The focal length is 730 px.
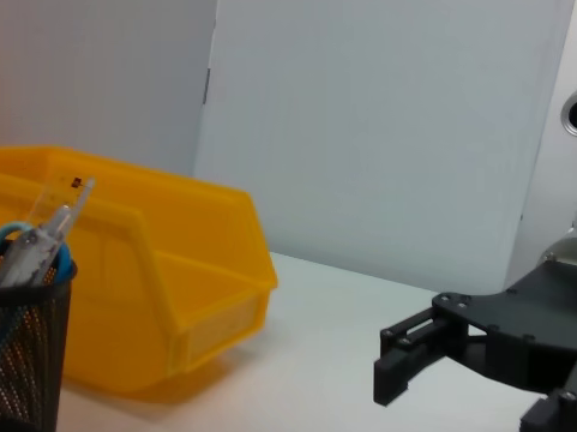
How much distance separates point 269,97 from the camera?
88.8cm

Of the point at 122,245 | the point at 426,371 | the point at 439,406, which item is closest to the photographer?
the point at 122,245

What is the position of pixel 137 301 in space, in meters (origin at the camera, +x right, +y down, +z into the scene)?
(-0.088, 0.050, 0.425)

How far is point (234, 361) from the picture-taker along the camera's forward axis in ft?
1.760

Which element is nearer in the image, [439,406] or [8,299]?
[8,299]

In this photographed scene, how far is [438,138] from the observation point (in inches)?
32.93

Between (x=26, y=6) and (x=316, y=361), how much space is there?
1.175ft

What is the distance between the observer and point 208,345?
1.505ft

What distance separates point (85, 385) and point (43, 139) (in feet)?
0.858

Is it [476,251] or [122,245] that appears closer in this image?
[122,245]

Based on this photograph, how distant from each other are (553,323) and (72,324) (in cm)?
27.8

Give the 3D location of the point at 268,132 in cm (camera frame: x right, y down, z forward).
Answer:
(-2.5, -10.2, 89.4)

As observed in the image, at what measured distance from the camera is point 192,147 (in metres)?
0.911

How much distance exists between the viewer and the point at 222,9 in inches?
34.96

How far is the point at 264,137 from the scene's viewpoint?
89.7cm

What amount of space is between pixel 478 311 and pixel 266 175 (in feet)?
1.853

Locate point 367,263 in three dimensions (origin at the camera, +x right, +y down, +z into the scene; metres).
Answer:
(0.096, 0.058, 0.882)

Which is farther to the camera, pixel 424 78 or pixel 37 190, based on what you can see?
pixel 424 78

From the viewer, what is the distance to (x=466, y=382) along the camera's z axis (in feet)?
1.886

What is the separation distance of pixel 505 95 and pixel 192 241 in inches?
16.98

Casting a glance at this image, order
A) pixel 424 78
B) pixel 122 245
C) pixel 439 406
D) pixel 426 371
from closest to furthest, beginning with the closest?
pixel 122 245 < pixel 439 406 < pixel 426 371 < pixel 424 78

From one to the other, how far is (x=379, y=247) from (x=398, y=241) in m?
0.024

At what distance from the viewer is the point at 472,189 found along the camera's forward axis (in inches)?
32.83
